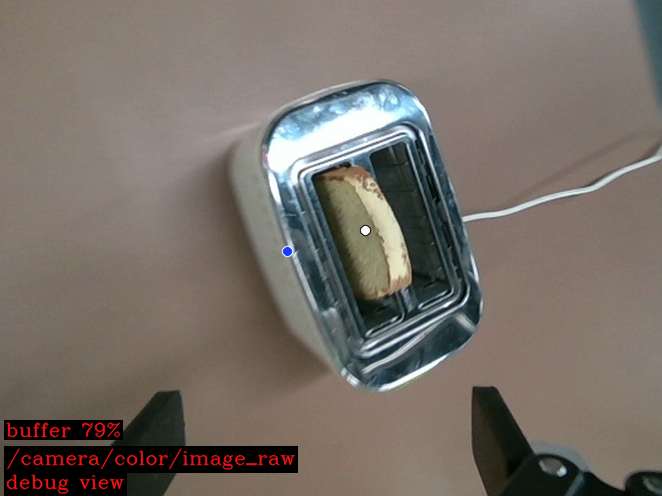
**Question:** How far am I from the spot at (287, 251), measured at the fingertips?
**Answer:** 8.6 inches

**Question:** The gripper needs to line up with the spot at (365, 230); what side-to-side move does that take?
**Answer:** 0.6 inches right

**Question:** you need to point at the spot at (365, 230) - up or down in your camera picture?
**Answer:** Up

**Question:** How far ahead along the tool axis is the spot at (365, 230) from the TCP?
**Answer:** 8.1 inches

